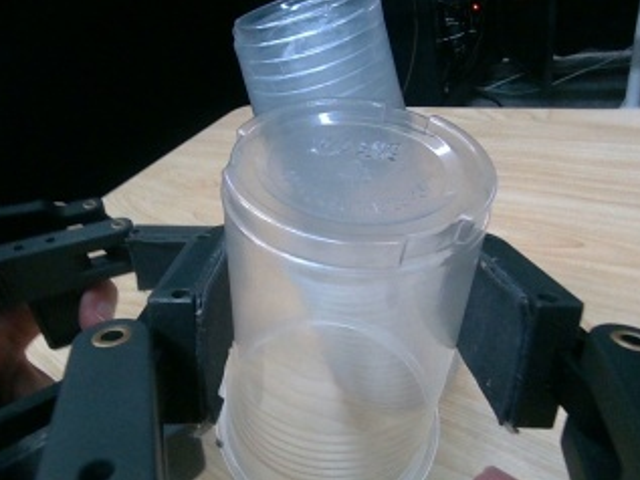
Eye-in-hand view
the point at <548, 164> camera range: 356mm
the point at <374, 79> camera range: 145mm
camera range to the point at <544, 293>: 74mm
distance from camera to the point at <491, 49>: 1890mm
the point at <491, 49> distance from the point at <374, 79>: 2030mm
Distance (the point at <548, 164>, the point at <471, 216>): 331mm
